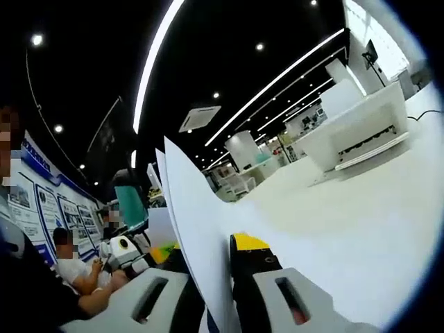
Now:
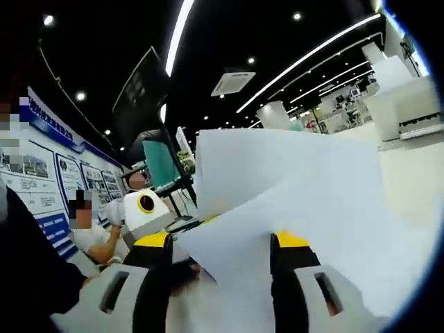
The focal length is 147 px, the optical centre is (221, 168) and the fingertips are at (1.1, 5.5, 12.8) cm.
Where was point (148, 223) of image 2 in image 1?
[125, 254]
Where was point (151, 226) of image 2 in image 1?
[127, 257]
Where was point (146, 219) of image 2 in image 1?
[124, 252]
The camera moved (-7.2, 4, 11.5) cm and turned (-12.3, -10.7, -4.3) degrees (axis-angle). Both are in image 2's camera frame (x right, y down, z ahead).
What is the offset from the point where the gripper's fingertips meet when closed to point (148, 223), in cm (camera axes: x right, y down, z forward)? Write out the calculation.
In image 1: (125, 254)
Lens distortion: too large to triangulate
Estimated depth ≈ 17.6 cm
Right of the camera ≈ -10.1 cm
Down from the camera ≈ 7.6 cm
Offset = (right, down, depth) − fingertips = (-10.1, 7.6, 17.6) − (1.1, 5.5, 12.8) = (-11.2, 2.1, 4.8) cm
Would the fingertips close on that exact spot? no
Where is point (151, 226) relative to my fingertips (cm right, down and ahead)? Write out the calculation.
In image 1: (127, 257)
Lens distortion: too large to triangulate
Estimated depth ≈ 17.7 cm
Right of the camera ≈ -9.8 cm
Down from the camera ≈ 8.1 cm
Offset = (right, down, depth) − fingertips = (-9.8, 8.1, 17.7) − (1.1, 5.5, 12.8) = (-10.9, 2.6, 4.9) cm
Would the fingertips close on that exact spot? no
